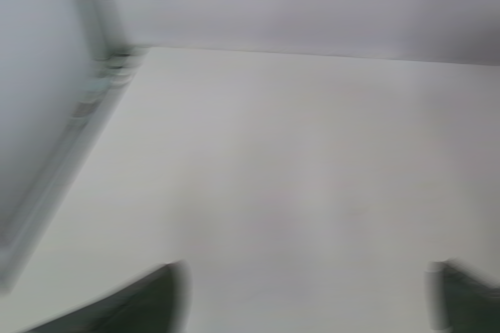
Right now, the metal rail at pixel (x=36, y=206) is 310 millimetres from the gripper tips.
